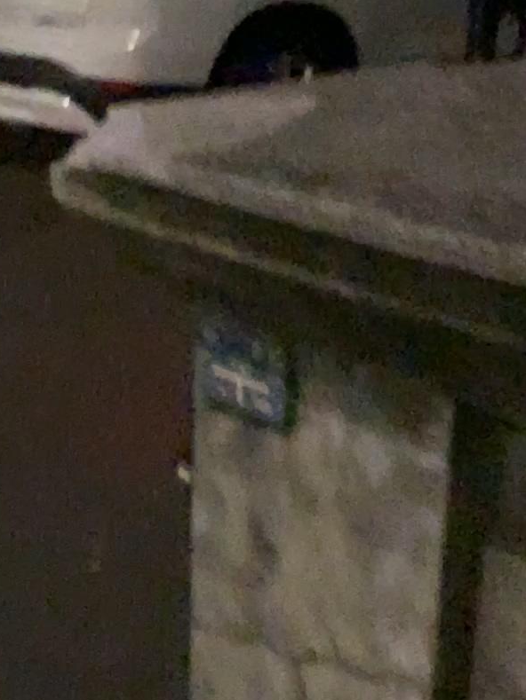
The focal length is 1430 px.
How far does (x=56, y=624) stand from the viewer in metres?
2.53

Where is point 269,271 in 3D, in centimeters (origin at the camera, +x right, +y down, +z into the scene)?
(0, -6, 107)

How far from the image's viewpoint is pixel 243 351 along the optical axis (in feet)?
3.95

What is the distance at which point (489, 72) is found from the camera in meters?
1.32

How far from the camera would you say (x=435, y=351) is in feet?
3.31

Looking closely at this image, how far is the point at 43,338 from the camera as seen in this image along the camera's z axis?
4.06 meters

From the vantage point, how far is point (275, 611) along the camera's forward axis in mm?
1265

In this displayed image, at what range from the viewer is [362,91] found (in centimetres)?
120

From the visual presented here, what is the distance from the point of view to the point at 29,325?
4.16 m

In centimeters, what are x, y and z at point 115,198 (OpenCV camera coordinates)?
(-12, -12, 117)

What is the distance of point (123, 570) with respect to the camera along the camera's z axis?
273 cm
